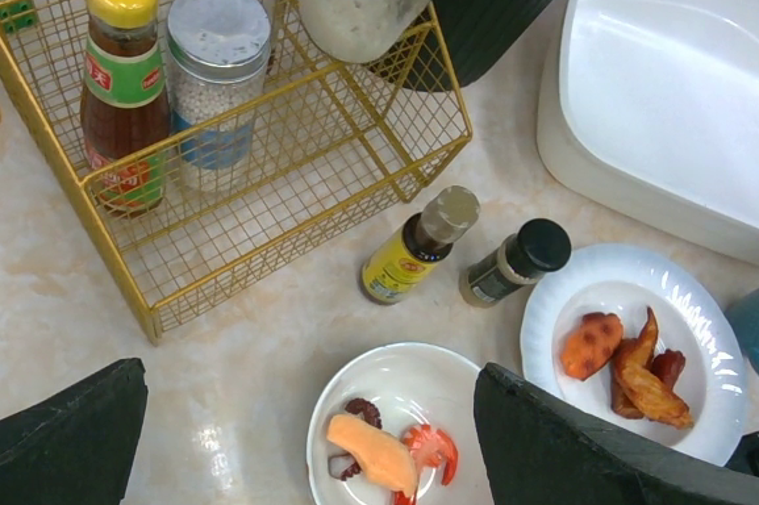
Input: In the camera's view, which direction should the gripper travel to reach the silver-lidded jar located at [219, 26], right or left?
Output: Left
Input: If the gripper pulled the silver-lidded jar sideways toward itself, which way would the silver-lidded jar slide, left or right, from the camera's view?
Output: Right
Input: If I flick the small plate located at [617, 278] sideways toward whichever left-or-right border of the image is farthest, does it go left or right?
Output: Left
